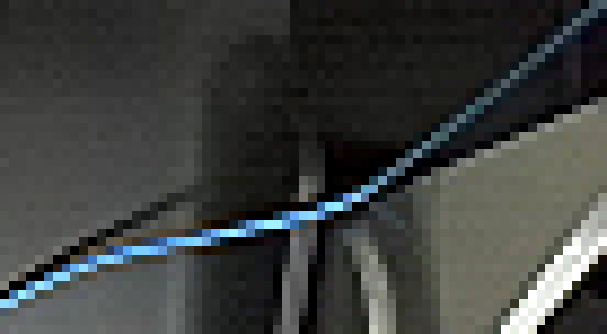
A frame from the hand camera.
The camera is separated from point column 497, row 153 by 0.271 m.
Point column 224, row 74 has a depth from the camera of 0.354 m.
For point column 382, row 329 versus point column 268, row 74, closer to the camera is point column 382, row 329.
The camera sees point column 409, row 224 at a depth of 0.307 m.
